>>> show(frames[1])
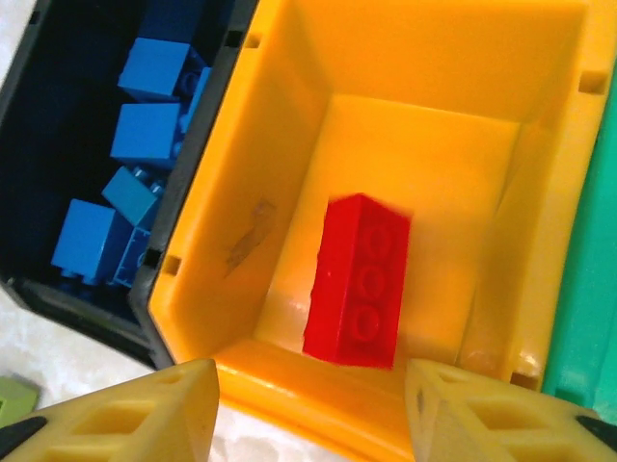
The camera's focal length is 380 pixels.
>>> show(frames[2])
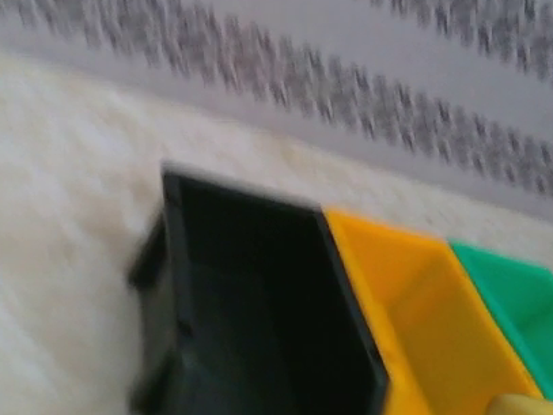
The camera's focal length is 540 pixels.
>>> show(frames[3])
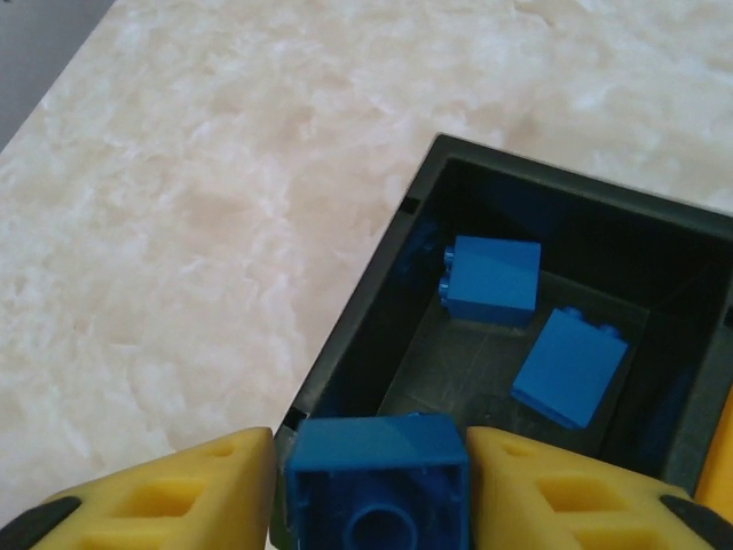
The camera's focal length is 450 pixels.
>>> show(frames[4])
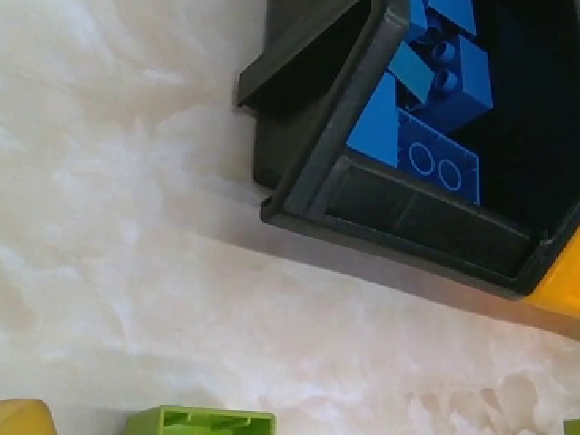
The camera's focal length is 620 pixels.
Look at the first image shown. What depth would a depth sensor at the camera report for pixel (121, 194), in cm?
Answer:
The camera is 20.2 cm from pixel (121, 194).
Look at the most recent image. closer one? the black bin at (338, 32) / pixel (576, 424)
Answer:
The black bin at (338, 32), it seems.
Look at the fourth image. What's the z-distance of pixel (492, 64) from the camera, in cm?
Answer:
Somewhere near 27.5 cm.
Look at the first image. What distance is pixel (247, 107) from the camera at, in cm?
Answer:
Maybe 14.1 cm.
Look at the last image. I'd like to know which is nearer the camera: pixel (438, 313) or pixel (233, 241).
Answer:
pixel (233, 241)
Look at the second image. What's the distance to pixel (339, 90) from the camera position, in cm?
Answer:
Approximately 59.3 cm.
